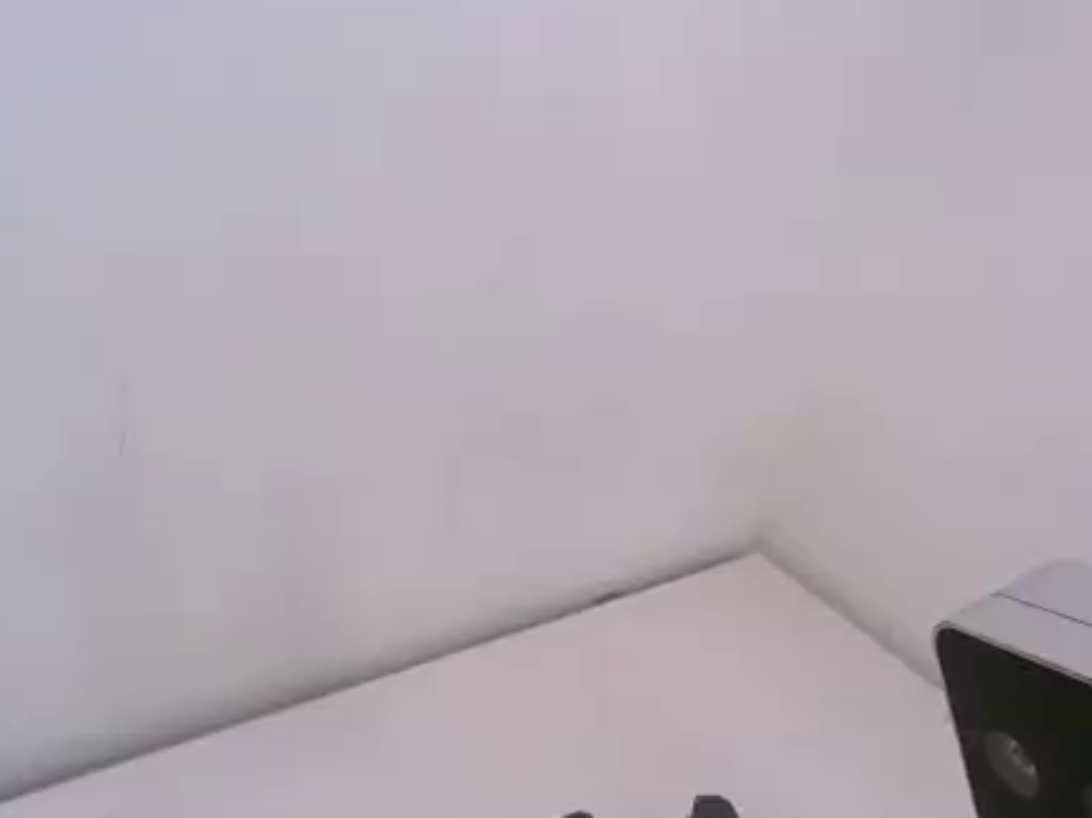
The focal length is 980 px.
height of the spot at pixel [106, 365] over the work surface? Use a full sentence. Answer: Relative to the work surface, the height of the spot at pixel [106, 365] is 23.6 centimetres.
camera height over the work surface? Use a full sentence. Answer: The lens's height over the work surface is 45.6 centimetres.
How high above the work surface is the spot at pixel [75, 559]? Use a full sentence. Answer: Relative to the work surface, the height of the spot at pixel [75, 559] is 13.3 centimetres.
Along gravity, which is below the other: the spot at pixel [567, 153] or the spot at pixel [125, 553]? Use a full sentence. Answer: Of the spot at pixel [567, 153] and the spot at pixel [125, 553], the spot at pixel [125, 553] is lower.
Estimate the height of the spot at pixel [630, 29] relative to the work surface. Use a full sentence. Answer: The spot at pixel [630, 29] is 43.9 centimetres above the work surface.
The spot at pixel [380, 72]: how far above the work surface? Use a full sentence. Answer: The spot at pixel [380, 72] is 38.4 centimetres above the work surface.
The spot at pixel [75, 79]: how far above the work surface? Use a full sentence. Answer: Measured up from the work surface, the spot at pixel [75, 79] is at 35.5 centimetres.
